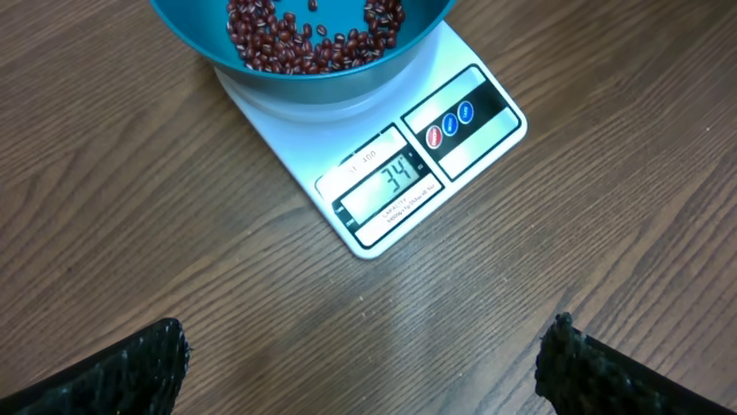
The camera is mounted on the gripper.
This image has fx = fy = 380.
Quick check: how far is the spot at [544, 140] from the counter near [174, 265] (cm)? Reply in plain English.
Around 27.4 centimeters, point to point.
What is the distance between the camera and the counter near [174, 265] (cm)? Reply in plain English.
Looks like 24.9 centimeters.
What is the true 3D distance from the spot at [522, 213] to the spot at [441, 204] (cm)? Reply in plain English.
They're about 5.7 centimeters apart.
I'd like the distance from the camera to the spot at [544, 140]. (Unit: cm) Reply in plain English.
Roughly 27.3 centimeters from the viewpoint.
Compute the norm of the vector from the spot at [659, 95] to the spot at [106, 63]. (Unit: cm) Reply in plain English.
Around 41.8 centimeters.
